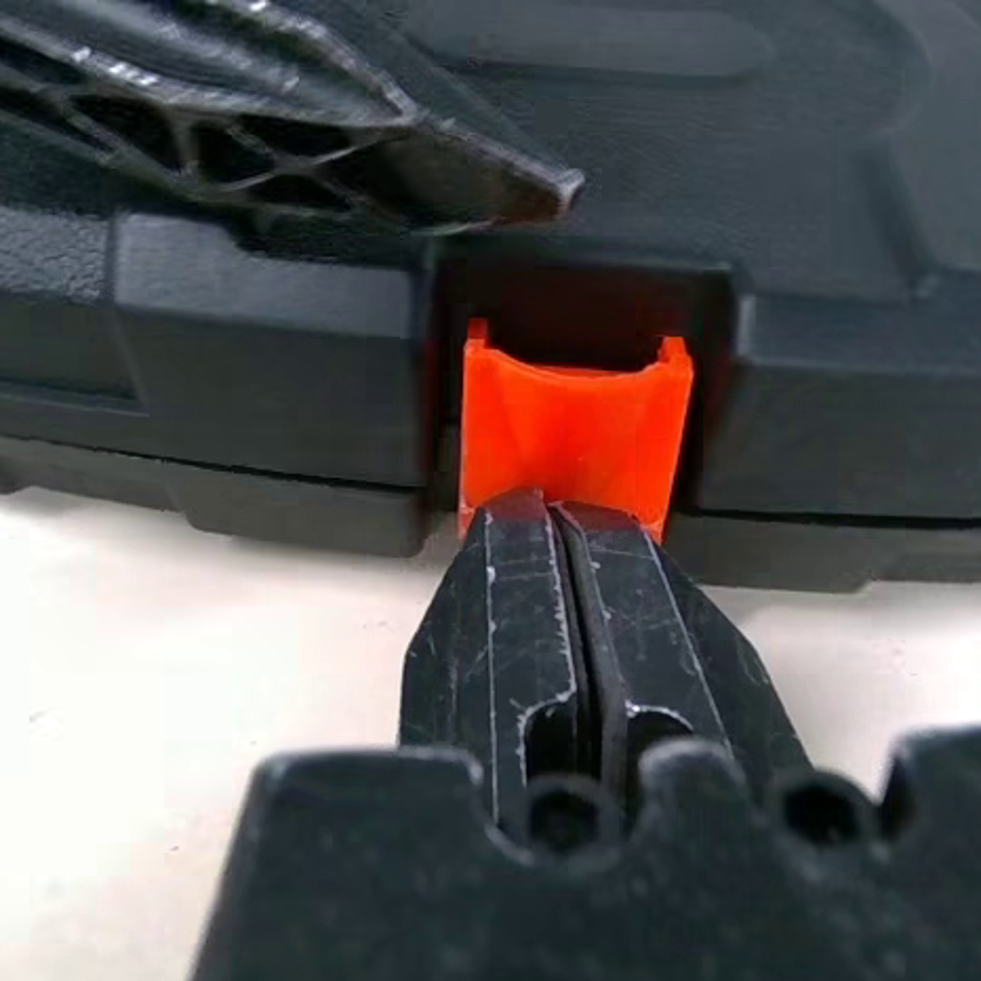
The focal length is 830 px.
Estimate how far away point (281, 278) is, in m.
0.098
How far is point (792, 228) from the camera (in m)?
0.101
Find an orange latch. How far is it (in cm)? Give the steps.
Position in the image: (592, 436)
Endpoints: (463, 424), (682, 434)
Apparent size = √((682 - 463)² + (434 - 424)²) = 219 px
True size ≈ 2.8 cm
Depth = focal length · true size / apparent size = 830 · 2.8 / 219 = 10.6 cm
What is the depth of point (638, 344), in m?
0.107
